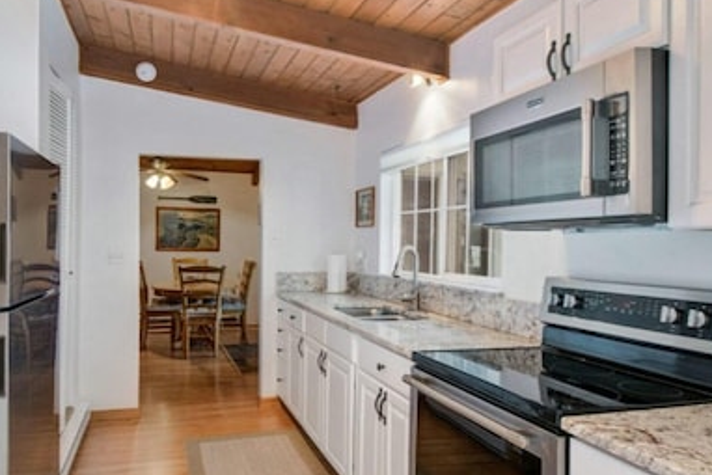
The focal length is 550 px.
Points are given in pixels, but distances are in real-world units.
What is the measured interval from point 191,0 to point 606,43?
1945mm

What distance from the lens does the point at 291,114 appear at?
428 cm

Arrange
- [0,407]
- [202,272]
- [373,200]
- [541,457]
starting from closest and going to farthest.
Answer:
[541,457], [0,407], [373,200], [202,272]

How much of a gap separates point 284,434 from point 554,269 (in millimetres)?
2195

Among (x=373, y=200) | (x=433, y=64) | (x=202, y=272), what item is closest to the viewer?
(x=433, y=64)

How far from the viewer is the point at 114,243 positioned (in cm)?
391

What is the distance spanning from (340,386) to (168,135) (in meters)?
2.42

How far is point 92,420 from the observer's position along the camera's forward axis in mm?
3726

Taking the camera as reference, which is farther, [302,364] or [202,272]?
[202,272]

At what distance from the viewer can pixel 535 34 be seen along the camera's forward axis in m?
1.84

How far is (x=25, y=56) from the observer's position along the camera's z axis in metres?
2.45

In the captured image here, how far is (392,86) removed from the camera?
378 cm

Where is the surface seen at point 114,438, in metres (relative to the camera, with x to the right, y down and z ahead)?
(-1.57, 1.30, 3.42)

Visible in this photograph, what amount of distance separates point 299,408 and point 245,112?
2.28m

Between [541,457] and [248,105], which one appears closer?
[541,457]

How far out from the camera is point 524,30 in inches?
74.1

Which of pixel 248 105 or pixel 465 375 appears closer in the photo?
pixel 465 375

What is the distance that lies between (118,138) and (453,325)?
111 inches

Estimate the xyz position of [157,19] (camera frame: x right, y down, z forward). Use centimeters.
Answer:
(-117, -128, 318)

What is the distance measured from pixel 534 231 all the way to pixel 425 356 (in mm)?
780

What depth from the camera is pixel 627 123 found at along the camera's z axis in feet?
4.65

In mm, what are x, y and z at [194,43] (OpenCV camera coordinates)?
(-1047, -1246, 3503)

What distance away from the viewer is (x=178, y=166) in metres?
6.90
